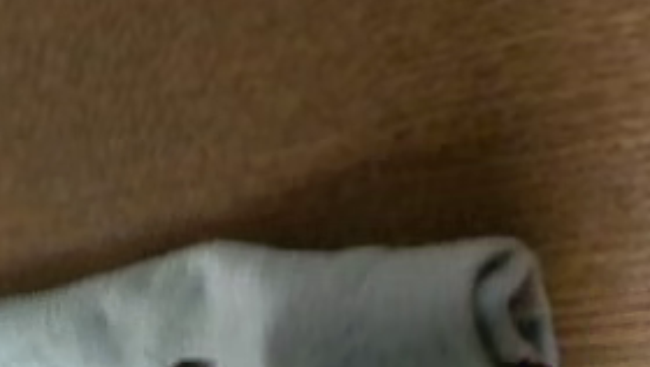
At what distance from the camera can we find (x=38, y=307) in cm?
14.0

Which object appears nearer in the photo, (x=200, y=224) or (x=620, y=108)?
(x=620, y=108)

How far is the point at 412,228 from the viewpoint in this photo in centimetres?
11.8

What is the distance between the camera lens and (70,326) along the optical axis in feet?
0.451

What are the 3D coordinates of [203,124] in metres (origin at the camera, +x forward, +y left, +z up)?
(0.128, 0.020, 0.010)

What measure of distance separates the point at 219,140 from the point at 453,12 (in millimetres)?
43

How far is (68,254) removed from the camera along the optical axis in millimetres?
140

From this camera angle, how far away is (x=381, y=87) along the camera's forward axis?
0.387 feet

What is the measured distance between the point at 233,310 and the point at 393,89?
0.142 ft

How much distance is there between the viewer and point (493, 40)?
11.2cm

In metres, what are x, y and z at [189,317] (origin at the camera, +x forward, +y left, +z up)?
(0.129, 0.023, -0.023)

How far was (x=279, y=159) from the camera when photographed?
0.124m

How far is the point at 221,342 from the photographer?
0.124m

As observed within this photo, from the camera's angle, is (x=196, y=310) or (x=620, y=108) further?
(x=196, y=310)

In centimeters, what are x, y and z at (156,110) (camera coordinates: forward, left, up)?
(13.1, 2.8, 1.2)

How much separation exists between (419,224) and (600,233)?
0.027 meters

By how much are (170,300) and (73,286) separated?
20 millimetres

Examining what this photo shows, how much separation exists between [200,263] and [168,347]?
1.7 centimetres

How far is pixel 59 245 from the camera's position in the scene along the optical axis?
0.461ft
